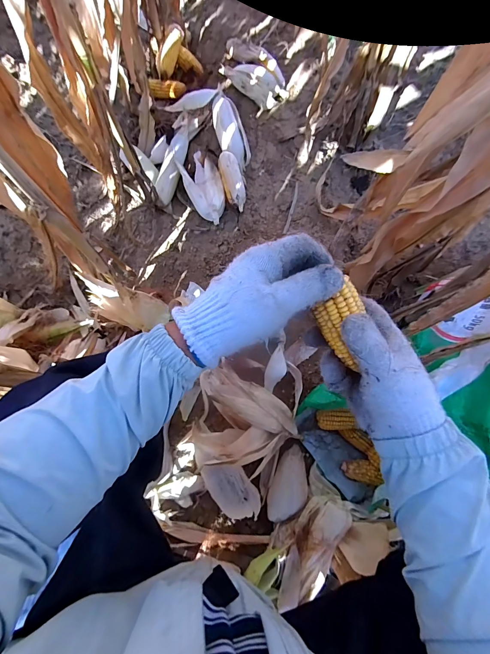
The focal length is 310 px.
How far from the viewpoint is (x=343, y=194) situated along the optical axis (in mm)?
965

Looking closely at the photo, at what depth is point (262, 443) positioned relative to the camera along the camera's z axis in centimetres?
63.4

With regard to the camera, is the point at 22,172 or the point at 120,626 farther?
the point at 22,172

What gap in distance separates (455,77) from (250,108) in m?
0.749

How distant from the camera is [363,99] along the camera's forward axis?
2.723 feet

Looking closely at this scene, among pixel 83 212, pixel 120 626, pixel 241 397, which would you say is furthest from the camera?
pixel 83 212

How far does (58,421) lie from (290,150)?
102.2 cm

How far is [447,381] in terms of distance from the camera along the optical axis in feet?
1.786

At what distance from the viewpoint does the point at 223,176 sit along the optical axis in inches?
35.65

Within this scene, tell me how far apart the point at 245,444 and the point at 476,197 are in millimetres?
576

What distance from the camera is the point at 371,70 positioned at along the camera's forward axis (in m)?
0.752

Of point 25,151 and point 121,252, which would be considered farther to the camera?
point 121,252

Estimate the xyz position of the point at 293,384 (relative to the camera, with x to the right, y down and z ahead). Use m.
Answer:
(0.119, 0.141, 0.763)

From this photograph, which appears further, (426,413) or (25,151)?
(25,151)

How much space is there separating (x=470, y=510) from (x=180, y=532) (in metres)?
0.599

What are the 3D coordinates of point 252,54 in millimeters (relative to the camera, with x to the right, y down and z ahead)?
(23, -867, 987)

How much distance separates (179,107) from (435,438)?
1066 mm

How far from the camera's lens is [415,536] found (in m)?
0.259

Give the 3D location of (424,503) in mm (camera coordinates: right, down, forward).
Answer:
(147, 144, 253)

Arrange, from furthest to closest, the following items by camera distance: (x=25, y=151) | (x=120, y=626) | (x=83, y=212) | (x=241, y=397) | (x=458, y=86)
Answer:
(x=83, y=212), (x=241, y=397), (x=25, y=151), (x=458, y=86), (x=120, y=626)

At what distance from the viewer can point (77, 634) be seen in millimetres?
211

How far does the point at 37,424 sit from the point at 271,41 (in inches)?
56.45

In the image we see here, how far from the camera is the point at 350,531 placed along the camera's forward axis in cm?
60.3
